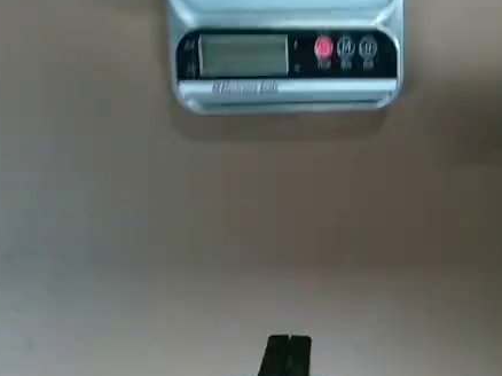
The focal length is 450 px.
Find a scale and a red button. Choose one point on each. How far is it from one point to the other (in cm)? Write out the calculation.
Scale: at (285, 22), depth ≈ 27.9 cm
Red button: at (324, 45), depth ≈ 28.6 cm
Offset in the image plane ≈ 2.7 cm
Depth offset = 28.6 - 27.9 = 0.7 cm
Total distance = sqrt(offset in the image plane^2 + depth offset^2) = sqrt(2.7^2 + 0.7^2) = 2.8 cm
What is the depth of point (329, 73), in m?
0.290
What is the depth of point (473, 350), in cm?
35.7
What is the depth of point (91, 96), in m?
0.289
